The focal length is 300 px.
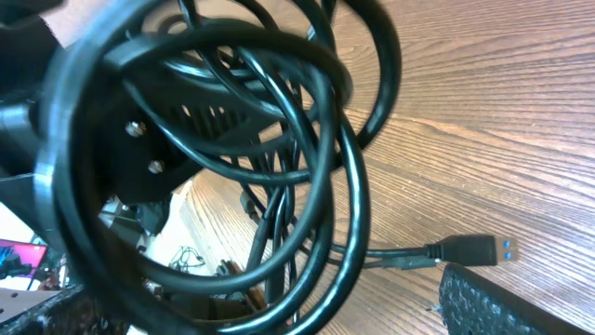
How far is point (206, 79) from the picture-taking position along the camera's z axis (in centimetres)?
12.3

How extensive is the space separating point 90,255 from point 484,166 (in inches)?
13.89

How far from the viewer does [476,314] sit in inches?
3.01

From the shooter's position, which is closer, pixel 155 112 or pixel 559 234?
pixel 155 112

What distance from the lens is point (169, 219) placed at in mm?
3172

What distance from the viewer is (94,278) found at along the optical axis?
0.07 meters

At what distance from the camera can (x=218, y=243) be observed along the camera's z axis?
67.7 centimetres

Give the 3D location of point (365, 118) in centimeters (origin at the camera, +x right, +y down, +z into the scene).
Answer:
(11.2, -7.5, 47.6)

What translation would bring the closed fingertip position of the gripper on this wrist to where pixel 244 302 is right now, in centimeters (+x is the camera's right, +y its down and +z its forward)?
(-8.2, 18.5, 38.8)

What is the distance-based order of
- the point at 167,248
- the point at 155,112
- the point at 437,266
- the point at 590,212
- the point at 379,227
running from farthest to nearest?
the point at 167,248 → the point at 379,227 → the point at 437,266 → the point at 590,212 → the point at 155,112

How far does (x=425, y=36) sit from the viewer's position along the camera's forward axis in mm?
446

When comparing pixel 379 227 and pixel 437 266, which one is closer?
pixel 437 266

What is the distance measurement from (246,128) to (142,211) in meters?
3.44

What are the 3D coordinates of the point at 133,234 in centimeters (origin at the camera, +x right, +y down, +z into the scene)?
(-182.5, 76.8, 338.7)

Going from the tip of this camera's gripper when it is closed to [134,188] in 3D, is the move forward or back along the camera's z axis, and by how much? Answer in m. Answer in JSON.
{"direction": "forward", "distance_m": 0.041}

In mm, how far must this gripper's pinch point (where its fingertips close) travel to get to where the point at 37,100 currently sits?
100

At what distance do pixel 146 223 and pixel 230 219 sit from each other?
2931 millimetres

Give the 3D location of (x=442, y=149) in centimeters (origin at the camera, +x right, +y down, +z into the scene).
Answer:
(17.7, -2.0, 36.2)

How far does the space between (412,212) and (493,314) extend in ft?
1.01

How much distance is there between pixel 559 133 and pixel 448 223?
13.2 centimetres

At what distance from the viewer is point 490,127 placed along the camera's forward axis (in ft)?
1.08

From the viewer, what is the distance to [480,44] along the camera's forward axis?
374mm

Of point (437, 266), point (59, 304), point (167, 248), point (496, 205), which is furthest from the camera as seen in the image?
point (167, 248)

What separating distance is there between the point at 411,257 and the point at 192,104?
302 mm

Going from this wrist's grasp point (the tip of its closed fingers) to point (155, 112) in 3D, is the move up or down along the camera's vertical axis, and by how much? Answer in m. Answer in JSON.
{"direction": "up", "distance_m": 0.056}

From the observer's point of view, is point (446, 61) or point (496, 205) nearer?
point (496, 205)

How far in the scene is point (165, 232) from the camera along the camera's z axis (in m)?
3.11
